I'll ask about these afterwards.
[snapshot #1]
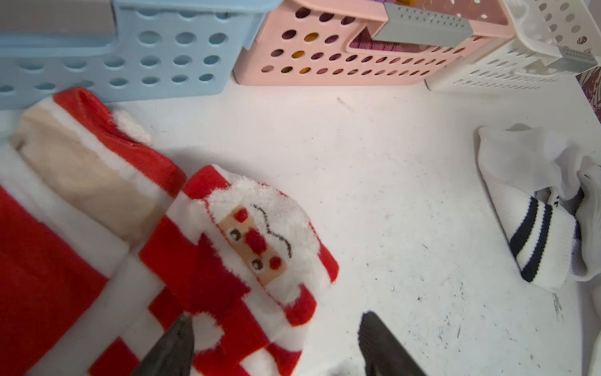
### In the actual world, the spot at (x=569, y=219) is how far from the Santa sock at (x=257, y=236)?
Approximately 12.5 inches

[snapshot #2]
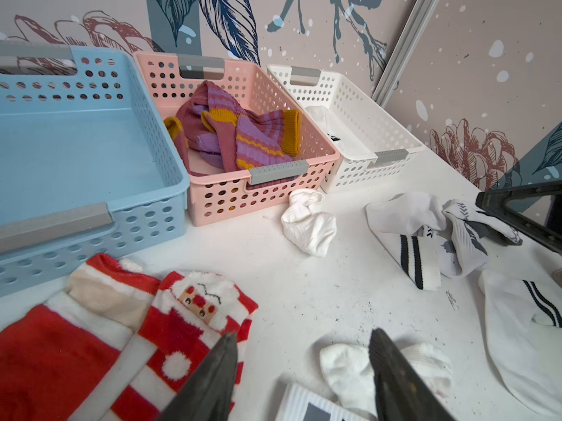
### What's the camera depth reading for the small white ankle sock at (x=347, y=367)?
Approximately 8.4 inches

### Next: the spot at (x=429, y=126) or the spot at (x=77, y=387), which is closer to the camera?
The spot at (x=77, y=387)

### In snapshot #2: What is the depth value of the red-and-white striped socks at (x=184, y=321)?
Approximately 8.2 inches

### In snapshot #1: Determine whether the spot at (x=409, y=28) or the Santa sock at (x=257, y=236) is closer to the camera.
The Santa sock at (x=257, y=236)

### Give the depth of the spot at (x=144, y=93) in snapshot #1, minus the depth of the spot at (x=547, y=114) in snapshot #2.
-12.6 inches

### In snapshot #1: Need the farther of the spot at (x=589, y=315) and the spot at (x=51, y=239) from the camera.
The spot at (x=589, y=315)

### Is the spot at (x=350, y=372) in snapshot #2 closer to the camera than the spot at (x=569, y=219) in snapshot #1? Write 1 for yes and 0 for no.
1

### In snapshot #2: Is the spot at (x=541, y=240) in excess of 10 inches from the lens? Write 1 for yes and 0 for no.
0

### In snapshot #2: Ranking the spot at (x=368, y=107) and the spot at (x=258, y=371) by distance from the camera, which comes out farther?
The spot at (x=368, y=107)

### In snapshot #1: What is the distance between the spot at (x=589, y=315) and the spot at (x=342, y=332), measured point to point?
Approximately 12.1 inches

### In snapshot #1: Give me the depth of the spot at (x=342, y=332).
Approximately 6.9 inches

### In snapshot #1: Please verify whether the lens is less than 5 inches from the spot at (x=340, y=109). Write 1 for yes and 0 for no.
0

